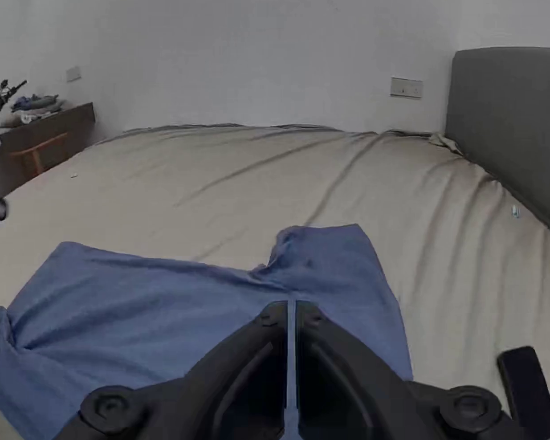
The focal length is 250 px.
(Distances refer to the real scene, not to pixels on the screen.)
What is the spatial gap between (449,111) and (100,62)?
7.072 ft

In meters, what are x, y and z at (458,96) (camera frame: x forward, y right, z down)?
(0.909, 0.888, -0.585)

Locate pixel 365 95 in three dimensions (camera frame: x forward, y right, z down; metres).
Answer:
(1.141, 0.461, -0.636)

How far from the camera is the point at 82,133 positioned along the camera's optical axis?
1.387 m

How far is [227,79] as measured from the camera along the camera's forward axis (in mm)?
1212

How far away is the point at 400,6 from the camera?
840 mm

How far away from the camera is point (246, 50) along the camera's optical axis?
111.2 centimetres

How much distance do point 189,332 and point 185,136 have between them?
108.2 cm

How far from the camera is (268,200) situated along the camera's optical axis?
59.8 centimetres

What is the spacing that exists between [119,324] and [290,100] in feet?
4.085

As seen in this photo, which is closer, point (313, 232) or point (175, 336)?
point (175, 336)

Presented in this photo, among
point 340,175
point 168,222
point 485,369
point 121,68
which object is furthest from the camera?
point 121,68

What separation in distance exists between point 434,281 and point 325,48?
117.8 cm

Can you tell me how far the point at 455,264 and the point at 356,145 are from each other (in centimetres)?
72.9

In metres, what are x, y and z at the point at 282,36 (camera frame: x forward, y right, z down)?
(1.047, 0.026, -0.911)

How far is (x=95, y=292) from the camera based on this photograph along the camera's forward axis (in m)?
0.347

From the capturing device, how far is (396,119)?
117.5 centimetres

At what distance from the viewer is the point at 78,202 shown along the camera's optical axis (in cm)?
61.6

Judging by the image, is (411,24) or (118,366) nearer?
(118,366)

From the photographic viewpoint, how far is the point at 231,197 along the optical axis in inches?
24.27

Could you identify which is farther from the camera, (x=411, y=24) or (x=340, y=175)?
(x=411, y=24)

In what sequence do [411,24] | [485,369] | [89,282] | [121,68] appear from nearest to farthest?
[485,369]
[89,282]
[411,24]
[121,68]

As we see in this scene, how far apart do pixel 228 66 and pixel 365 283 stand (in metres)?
1.280
